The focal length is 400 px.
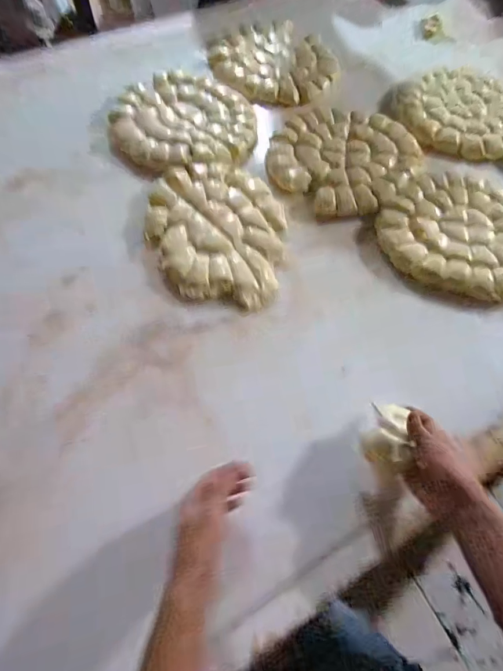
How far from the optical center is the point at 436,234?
0.667m

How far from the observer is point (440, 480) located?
43.5 centimetres

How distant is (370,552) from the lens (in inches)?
18.20

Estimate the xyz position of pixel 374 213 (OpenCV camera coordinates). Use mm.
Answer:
(213, -211, 684)

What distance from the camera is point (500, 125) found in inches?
31.04

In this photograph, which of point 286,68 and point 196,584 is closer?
point 196,584

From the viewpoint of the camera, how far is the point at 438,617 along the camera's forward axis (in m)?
1.173

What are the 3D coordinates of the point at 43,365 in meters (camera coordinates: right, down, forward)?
(-0.297, 0.043, 0.566)

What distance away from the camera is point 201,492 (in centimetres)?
40.7

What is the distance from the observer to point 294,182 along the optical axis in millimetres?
721

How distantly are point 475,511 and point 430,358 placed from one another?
0.254 metres

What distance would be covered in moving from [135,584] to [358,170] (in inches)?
29.24

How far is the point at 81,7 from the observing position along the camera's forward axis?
1.511 metres

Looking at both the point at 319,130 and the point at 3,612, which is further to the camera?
the point at 319,130

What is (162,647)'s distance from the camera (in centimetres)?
34.5

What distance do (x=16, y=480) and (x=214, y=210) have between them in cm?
49.0

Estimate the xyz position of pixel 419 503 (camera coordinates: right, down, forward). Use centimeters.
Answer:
(19.2, 19.3, 45.3)

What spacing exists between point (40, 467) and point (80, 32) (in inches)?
73.43

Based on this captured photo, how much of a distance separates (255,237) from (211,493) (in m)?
0.416

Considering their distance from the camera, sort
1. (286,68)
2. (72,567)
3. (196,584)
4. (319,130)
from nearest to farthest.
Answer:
(196,584), (72,567), (319,130), (286,68)

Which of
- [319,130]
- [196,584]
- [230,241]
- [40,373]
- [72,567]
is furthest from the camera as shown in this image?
[319,130]

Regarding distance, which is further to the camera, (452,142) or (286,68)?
(286,68)

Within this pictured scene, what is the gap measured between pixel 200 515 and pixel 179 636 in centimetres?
9.9
